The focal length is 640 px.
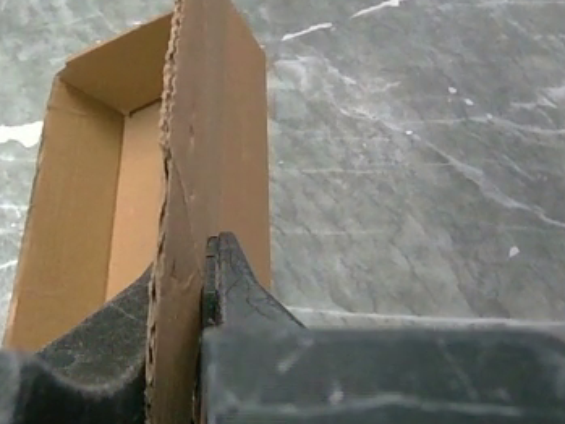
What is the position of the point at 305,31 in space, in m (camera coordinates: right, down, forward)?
(0.013, -0.107, 0.371)

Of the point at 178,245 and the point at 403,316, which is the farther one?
the point at 403,316

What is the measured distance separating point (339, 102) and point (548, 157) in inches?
4.31

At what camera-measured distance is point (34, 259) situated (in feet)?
0.902

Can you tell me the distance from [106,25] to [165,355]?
13.74 inches

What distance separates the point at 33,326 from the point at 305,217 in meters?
0.139

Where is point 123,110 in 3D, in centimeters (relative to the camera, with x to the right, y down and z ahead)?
(-8.7, -5.6, 34.1)

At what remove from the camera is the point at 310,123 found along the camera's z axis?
347 millimetres

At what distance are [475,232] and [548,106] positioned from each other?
0.084 m

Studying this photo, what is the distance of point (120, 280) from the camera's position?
30.0 cm

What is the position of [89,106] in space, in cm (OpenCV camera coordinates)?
(-10.2, -5.6, 32.8)

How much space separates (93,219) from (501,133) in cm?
21.3

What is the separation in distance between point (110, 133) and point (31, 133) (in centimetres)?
5.8

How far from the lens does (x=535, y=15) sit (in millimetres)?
364

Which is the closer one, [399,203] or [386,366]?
[386,366]

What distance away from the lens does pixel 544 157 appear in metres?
0.330

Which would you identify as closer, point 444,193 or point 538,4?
point 444,193

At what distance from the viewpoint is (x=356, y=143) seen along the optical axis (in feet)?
1.117

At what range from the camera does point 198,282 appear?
0.350ft

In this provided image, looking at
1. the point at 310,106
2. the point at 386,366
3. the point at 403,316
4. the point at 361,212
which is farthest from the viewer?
the point at 310,106

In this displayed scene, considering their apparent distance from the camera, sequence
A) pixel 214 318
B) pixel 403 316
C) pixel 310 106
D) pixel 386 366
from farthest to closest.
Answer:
pixel 310 106 → pixel 403 316 → pixel 214 318 → pixel 386 366

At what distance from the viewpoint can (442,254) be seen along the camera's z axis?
314 mm

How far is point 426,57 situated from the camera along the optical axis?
0.358m
